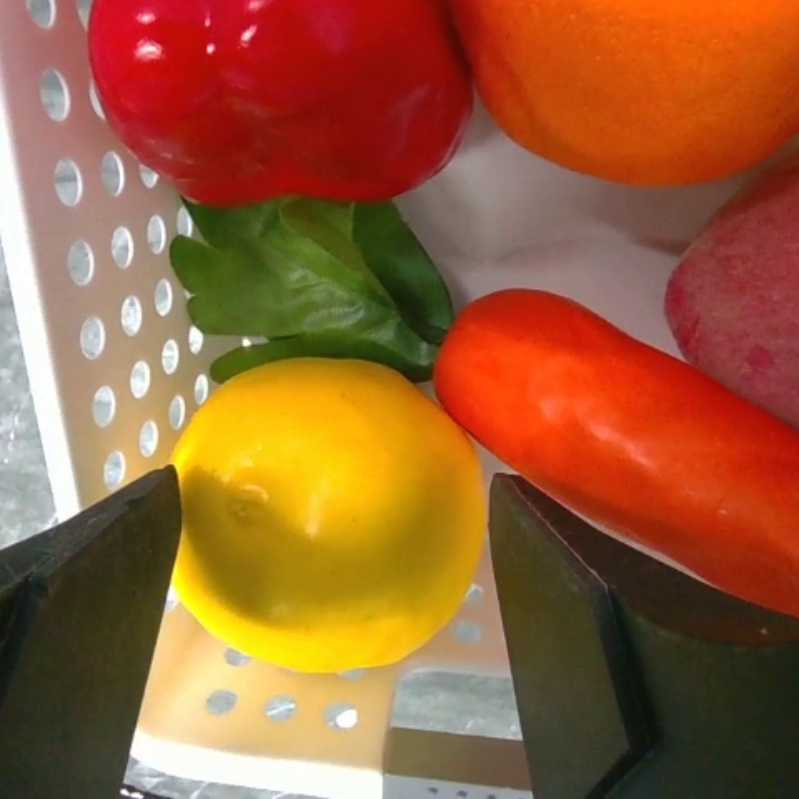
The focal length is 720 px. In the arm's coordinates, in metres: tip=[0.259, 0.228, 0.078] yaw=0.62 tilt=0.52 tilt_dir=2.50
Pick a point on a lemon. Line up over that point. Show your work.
Lemon: at (333, 503)
Going straight down, the gripper lands at: (336, 486)
Error right in the picture ≈ 0.001 m
Error up in the picture ≈ 0.000 m
Picture right, in the arm's axes = (cos(yaw), sin(yaw)) = (cos(0.62), sin(0.62)) = (0.814, 0.581)
Picture up, in the arm's axes = (-sin(yaw), cos(yaw)) = (-0.581, 0.814)
Move = error right × picture right + error up × picture up = 0.001 × (0.814, 0.581) + 0.000 × (-0.581, 0.814) = (0.001, 0.001) m
Target = tip + move = (0.259, 0.228) + (0.001, 0.001) = (0.260, 0.229) m
Length of the move = √(0.001² + 0.001²) = 0.001 m
Already lined up (within 0.02 m)? 0.001 < 0.02, so yes
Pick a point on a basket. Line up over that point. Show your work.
Basket: at (520, 223)
Going straight down, the gripper lands at: (336, 486)
Error right in the picture ≈ 0.035 m
Error up in the picture ≈ 0.045 m
Picture right, in the arm's axes = (cos(yaw), sin(yaw)) = (cos(0.62), sin(0.62)) = (0.814, 0.581)
Picture up, in the arm's axes = (-sin(yaw), cos(yaw)) = (-0.581, 0.814)
Move = error right × picture right + error up × picture up = 0.035 × (0.814, 0.581) + 0.045 × (-0.581, 0.814) = (0.002, 0.057) m
Target = tip + move = (0.259, 0.228) + (0.002, 0.057) = (0.261, 0.285) m
Length of the move = √(0.002² + 0.057²) = 0.057 m
Already lined up (within 0.02 m)? 0.057 ≥ 0.02, so no
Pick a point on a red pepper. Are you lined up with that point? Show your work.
Red pepper: at (275, 99)
Going straight down, the gripper lands at: (336, 486)
Error right in the picture ≈ -0.006 m
Error up in the picture ≈ 0.074 m
Picture right, in the arm's axes = (cos(yaw), sin(yaw)) = (cos(0.62), sin(0.62)) = (0.814, 0.581)
Picture up, in the arm's axes = (-sin(yaw), cos(yaw)) = (-0.581, 0.814)
Move = error right × picture right + error up × picture up = -0.006 × (0.814, 0.581) + 0.074 × (-0.581, 0.814) = (-0.048, 0.057) m
Target = tip + move = (0.259, 0.228) + (-0.048, 0.057) = (0.211, 0.285) m
Length of the move = √((-0.048)² + 0.057²) = 0.075 m
Lined up (within 0.02 m)? 0.075 ≥ 0.02, so no
